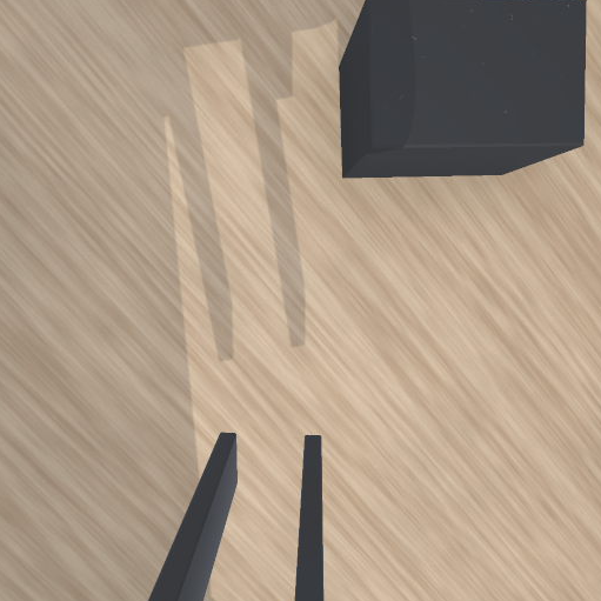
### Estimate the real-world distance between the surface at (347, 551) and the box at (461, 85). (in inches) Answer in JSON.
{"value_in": 8.1}

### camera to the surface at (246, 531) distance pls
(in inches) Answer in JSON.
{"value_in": 7.9}

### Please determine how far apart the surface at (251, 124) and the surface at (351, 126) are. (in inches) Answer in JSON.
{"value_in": 1.8}

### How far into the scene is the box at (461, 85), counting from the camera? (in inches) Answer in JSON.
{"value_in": 5.5}

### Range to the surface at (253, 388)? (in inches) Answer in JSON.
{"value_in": 7.7}

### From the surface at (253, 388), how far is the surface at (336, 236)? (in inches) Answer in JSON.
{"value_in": 3.1}

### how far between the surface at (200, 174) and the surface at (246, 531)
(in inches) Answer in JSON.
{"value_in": 6.5}

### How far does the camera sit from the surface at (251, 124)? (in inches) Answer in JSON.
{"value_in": 7.3}

